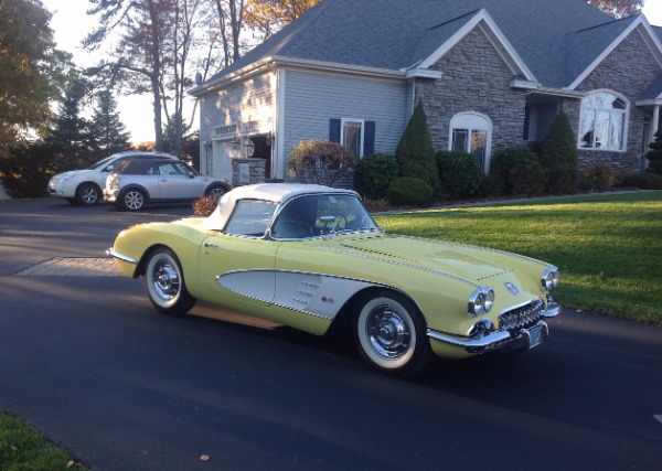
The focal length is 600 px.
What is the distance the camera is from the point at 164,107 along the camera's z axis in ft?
146

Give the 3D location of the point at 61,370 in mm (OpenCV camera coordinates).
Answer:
(-2101, 1048, 4645)

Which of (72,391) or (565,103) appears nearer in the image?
(72,391)

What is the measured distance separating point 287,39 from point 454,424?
1708 cm

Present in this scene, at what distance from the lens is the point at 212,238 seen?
230 inches

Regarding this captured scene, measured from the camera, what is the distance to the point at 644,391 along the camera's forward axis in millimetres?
4570

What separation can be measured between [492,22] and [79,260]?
1526cm

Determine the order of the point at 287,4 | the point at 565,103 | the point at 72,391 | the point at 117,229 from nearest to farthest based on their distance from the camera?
1. the point at 72,391
2. the point at 117,229
3. the point at 565,103
4. the point at 287,4

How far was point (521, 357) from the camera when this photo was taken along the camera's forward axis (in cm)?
532

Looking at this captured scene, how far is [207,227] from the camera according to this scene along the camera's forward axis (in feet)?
19.9

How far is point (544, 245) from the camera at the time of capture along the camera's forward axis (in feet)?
31.4

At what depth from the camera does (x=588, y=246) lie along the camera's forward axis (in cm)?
927

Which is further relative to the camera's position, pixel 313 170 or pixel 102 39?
pixel 102 39

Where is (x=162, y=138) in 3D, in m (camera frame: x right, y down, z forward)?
(-11.98, -6.91, 42.47)

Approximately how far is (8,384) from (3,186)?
2747 centimetres

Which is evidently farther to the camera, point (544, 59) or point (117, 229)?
point (544, 59)

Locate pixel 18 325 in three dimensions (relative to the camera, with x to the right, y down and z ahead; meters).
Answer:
(-3.01, 0.87, 5.74)

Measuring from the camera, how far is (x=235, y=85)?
69.9 feet

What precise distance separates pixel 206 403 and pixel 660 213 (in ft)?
31.5

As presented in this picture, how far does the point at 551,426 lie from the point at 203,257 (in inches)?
136

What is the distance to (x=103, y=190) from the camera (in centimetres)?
1886

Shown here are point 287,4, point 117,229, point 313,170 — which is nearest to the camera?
point 117,229

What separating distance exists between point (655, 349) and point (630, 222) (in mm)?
5215
